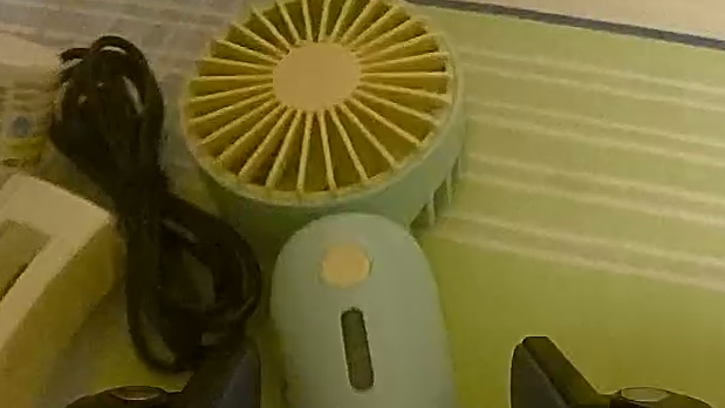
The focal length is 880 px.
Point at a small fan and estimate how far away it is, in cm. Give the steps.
Location: (329, 100)
Edge pixels: (184, 134), (459, 91)
Span in pixels = sqrt((459 - 184)^2 + (134 - 91)^2) = 278 px
Physical span: about 6.2 cm
Distance = focal length * physical span / span in pixels = 880 * 6.2 / 278 = 19.6 cm
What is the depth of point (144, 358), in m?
0.188
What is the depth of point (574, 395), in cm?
10.5
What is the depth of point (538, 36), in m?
0.241
